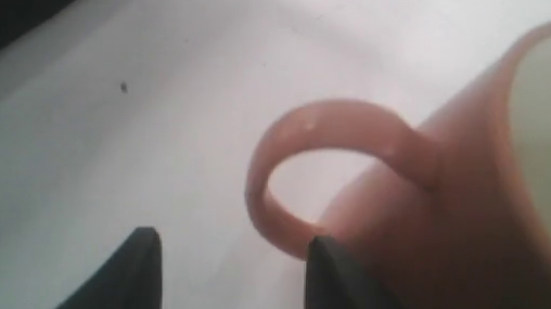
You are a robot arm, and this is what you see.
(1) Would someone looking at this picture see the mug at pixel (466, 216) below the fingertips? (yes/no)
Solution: no
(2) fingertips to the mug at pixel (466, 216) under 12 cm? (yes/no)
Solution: yes
